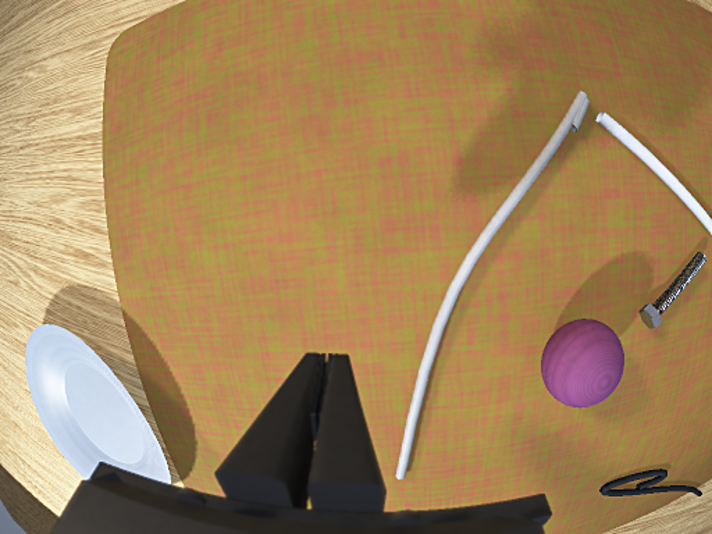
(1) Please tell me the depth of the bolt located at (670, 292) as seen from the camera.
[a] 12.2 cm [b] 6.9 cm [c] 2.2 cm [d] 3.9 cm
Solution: a
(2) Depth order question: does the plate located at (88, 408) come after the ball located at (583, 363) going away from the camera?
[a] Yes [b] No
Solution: a
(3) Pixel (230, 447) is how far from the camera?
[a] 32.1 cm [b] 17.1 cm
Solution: b
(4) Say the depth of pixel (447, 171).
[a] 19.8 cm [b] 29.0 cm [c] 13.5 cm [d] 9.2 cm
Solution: c
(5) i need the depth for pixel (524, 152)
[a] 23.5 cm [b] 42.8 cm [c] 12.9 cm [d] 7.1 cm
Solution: c
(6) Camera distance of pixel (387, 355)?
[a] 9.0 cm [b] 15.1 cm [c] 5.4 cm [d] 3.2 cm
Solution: b
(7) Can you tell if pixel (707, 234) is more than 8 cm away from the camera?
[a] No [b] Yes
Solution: b
